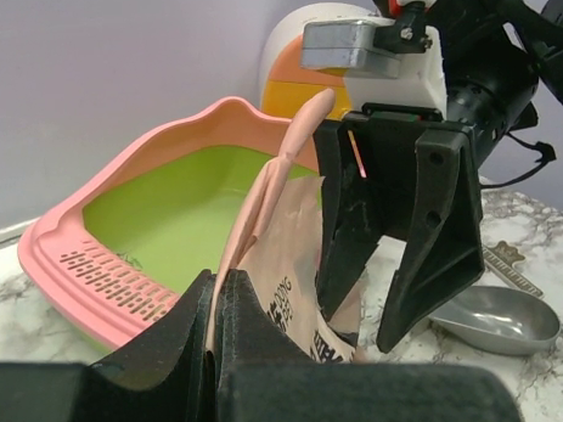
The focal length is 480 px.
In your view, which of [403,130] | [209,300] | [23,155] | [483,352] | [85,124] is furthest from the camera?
[85,124]

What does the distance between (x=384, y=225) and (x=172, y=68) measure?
0.461 meters

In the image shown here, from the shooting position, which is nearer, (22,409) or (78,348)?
(22,409)

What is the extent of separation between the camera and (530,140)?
32.28 inches

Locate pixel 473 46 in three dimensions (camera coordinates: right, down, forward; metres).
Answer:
(0.115, -0.099, 0.298)

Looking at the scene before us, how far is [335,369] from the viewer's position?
0.033m

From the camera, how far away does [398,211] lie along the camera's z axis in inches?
11.86

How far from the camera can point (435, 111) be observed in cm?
25.4

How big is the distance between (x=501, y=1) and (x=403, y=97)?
0.089 m

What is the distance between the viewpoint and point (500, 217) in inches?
29.56

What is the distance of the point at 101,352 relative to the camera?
43.2 centimetres

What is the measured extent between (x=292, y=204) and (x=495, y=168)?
75.1 centimetres

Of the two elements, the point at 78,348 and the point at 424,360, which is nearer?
the point at 78,348

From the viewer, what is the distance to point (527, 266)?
0.647 m

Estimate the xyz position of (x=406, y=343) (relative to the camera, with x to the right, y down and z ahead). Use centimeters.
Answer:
(13.0, 13.8, 50.4)

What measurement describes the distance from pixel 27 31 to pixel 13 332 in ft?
1.063

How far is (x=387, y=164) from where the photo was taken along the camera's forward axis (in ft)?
0.924

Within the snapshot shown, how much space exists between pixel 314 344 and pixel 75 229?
0.317 metres

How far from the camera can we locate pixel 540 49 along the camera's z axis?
284 mm

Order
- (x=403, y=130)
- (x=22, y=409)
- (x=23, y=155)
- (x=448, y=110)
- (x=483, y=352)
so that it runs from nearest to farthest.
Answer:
(x=22, y=409) → (x=403, y=130) → (x=448, y=110) → (x=483, y=352) → (x=23, y=155)

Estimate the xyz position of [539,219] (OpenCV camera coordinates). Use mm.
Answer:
(393, 13, 758)

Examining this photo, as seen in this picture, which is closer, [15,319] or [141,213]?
[15,319]

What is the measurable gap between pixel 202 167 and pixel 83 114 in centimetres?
16.8
